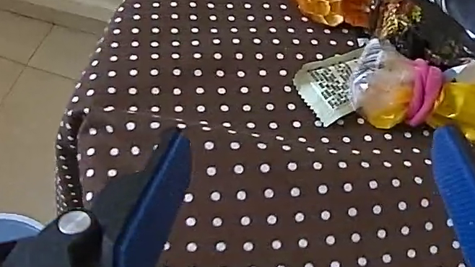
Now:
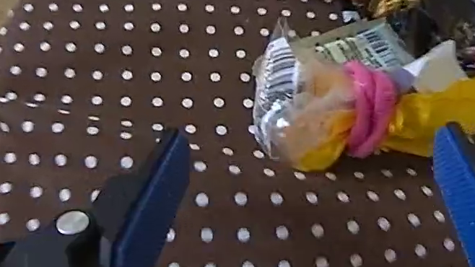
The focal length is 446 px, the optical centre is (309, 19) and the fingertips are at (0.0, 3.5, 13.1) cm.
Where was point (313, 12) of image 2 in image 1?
[335, 40]
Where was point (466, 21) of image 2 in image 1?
[453, 39]
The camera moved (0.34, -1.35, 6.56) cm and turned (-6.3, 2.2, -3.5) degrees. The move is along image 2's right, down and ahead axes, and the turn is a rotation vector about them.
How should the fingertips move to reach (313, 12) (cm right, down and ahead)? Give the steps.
In image 1: (335, 40)
Lens distortion: small
Without the rotation = (335, 40) rotated by (6.3, -2.2, 3.5) degrees = (318, -8)
Parallax in y = -8 - 12 = -20 px
Pixels from centre = -8 - 19 = -27 px
Depth = (focal length × move down - pixels from centre × move ahead) / parallax = (446 × (-1.35) - (-27) × 6.56) / (-20) = (-602.1 - (-177.12)) / (-20) = -424.98 / (-20) = 21.2 cm
Right of the camera = (x - centre x) × depth / focal length = (313 - 309) × 21.2 / 446 = 0.2 cm
Down from the camera = (y - centre y) × depth / focal length = (12 - 19) × 21.2 / 446 = -0.3 cm
From the fingertips = (right, down, depth) - fingertips = (0.2, -0.3, 21.2) - (0.0, 3.5, 13.1) = (0.2, -3.8, 8.1) cm
Between the fingers? no
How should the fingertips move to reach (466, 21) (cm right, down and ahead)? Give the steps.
In image 1: (453, 39)
Lens distortion: small
Without the rotation = (453, 39) rotated by (6.3, -2.2, 3.5) degrees = (434, -2)
Parallax in x = 434 - 466 = -32 px
Pixels from centre = 434 - 309 = 125 px
Depth = (focal length × move right - pixels from centre × move ahead) / parallax = (446 × 0.34 - 125 × 6.56) / (-32) = (151.64 - 820) / (-32) = -668.36 / (-32) = 20.9 cm
Right of the camera ≈ 7.7 cm
Down from the camera ≈ 0.1 cm
From the fingertips = (right, down, depth) - fingertips = (7.7, 0.1, 20.9) - (0.0, 3.5, 13.1) = (7.7, -3.4, 7.8) cm
Between the fingers? no
